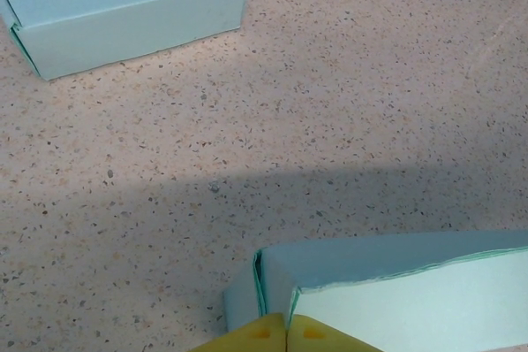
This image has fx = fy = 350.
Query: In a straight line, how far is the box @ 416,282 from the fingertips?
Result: 5cm.
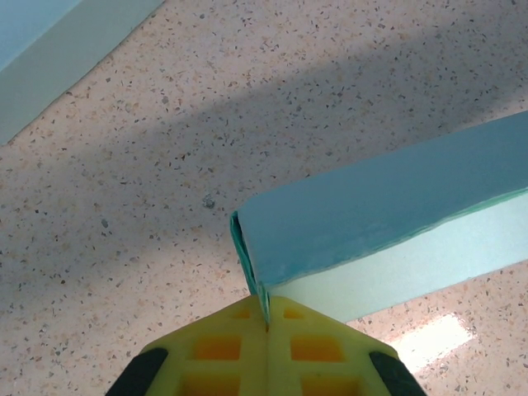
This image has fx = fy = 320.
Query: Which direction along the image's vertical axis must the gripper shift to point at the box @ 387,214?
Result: Up.
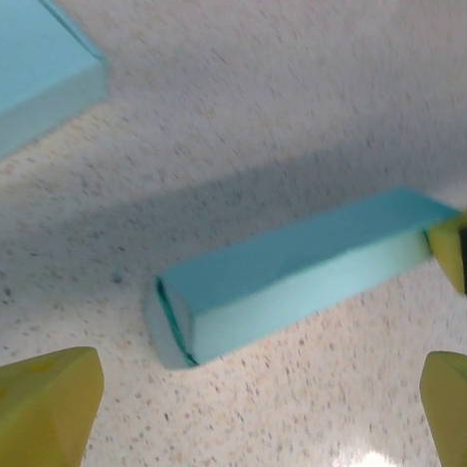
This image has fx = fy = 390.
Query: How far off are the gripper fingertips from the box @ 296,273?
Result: 7cm.
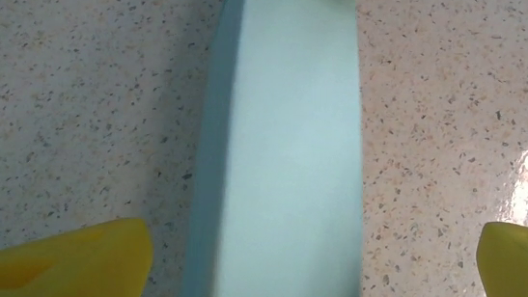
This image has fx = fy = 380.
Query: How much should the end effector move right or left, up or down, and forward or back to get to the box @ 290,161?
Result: Left: 1cm; up: 1cm; forward: 2cm.
